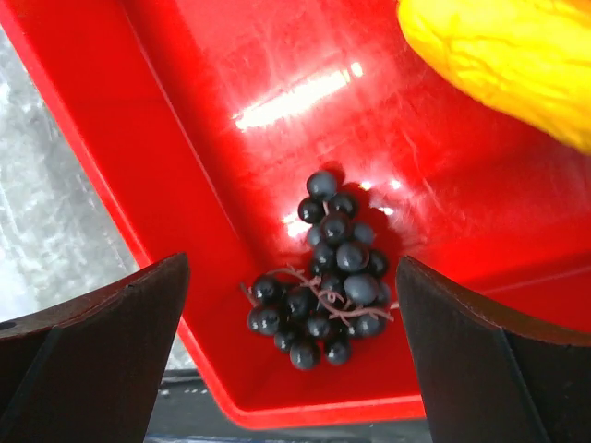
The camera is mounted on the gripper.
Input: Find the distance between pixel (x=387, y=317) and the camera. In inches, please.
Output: 7.7in.
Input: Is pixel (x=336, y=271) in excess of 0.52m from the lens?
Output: No.
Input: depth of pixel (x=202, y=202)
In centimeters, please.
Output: 25.0cm.
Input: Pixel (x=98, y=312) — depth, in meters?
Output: 0.088m.
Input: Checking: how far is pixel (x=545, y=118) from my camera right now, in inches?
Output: 5.8in.
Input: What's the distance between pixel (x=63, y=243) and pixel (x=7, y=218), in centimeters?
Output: 8.4cm.
